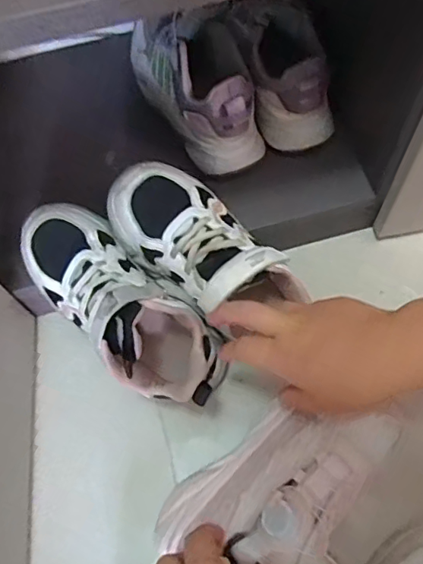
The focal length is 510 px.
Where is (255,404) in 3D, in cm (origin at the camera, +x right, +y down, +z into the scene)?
(4.6, 13.0, 52.2)

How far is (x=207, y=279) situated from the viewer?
437mm

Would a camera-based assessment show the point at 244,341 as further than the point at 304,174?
No

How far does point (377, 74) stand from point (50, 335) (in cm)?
44.0

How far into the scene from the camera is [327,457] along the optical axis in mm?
423

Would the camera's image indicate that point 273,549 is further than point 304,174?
No

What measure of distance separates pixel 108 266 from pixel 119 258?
0.02m

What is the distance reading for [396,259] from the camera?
57.6 centimetres

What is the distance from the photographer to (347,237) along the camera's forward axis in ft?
1.96

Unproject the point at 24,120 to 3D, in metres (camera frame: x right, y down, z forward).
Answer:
(-0.209, -0.179, 0.588)

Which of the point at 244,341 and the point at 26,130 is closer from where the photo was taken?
the point at 244,341

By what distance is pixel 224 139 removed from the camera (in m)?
0.53

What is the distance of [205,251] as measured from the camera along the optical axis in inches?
17.26

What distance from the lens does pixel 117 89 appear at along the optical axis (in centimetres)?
60.8

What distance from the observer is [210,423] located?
51.9cm

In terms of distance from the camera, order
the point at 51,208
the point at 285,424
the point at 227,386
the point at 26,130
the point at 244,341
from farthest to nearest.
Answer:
the point at 26,130 → the point at 227,386 → the point at 51,208 → the point at 285,424 → the point at 244,341

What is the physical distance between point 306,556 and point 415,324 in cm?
20.1

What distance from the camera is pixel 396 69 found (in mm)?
513

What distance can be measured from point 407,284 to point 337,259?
0.08m

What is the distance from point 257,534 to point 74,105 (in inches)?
19.57

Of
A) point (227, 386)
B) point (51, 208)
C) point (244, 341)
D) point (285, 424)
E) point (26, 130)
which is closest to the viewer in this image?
point (244, 341)

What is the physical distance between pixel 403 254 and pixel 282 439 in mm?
275

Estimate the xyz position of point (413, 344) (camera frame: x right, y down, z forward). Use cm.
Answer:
(12.7, 4.0, 31.3)
